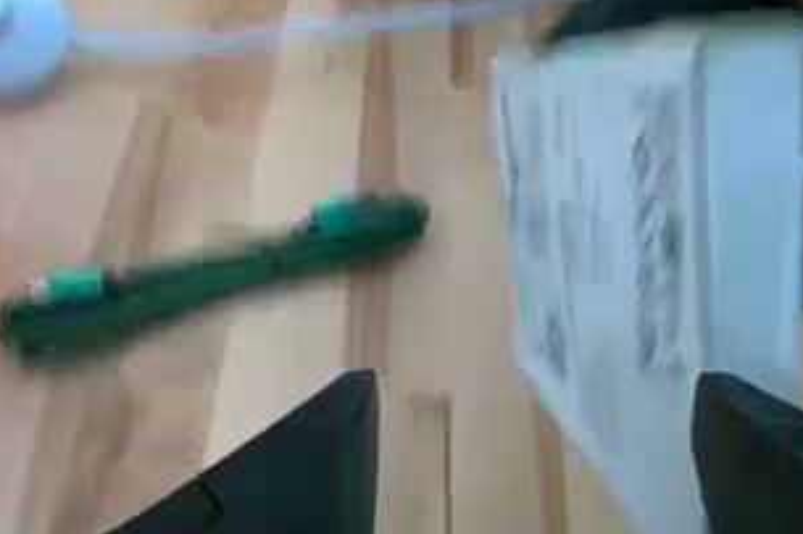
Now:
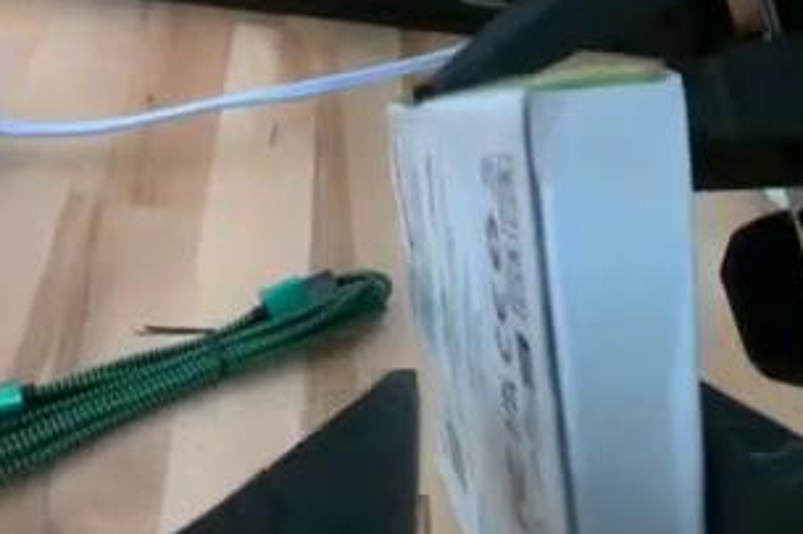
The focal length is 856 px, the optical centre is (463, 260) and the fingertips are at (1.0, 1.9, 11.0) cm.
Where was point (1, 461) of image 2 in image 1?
[82, 336]
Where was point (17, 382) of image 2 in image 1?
[97, 267]
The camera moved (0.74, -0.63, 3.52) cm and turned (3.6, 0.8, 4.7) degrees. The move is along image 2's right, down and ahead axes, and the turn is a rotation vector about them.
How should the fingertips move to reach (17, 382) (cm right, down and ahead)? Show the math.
In image 1: (97, 267)
Lens distortion: small
With the camera's turn undone = (97, 267) rotated by (-3.6, -0.8, -4.7) degrees = (85, 352)
Shift in x = 85 - 17 = 68 px
Pixels from centre = 85 - 463 = -378 px
Depth = (focal length * move right - pixels from centre * move ahead) / shift = (856 * 0.74 - (-378) * 3.52) / 68 = (633.44 - (-1330.56)) / 68 = 1964 / 68 = 28.9 cm
Right of the camera = (x - centre x) * depth / focal length = (17 - 463) * 28.9 / 856 = -15.1 cm
Down from the camera = (y - centre y) * depth / focal length = (382 - 260) * 28.9 / 856 = 4.1 cm
Offset = (right, down, depth) - fingertips = (-15.1, 4.1, 28.9) - (1.0, 1.9, 11.0) = (-16.1, 2.2, 17.9) cm
Would the fingertips close on that exact spot? no
